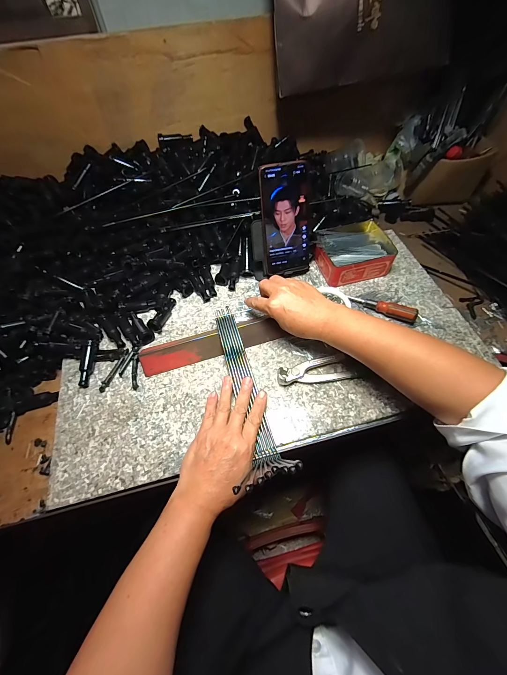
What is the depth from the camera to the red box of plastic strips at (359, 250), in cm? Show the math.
Edges: (315, 262), (395, 246)
Real size across the view ≈ 14.8 cm
Apparent size = √((395 − 315)² + (262 − 246)²) = 82 px
Focal length ≈ 290 px
Distance from the camera = focal length × real size ÷ apparent size = 290 × 14.8 ÷ 82 = 52.3 cm
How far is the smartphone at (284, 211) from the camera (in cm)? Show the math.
Edges: (283, 162), (289, 276)
Real size across the view ≈ 18.5 cm
Apparent size = √((289 − 283)² + (276 − 162)²) = 114 px
Distance from the camera = focal length × real size ÷ apparent size = 290 × 18.5 ÷ 114 = 47.1 cm
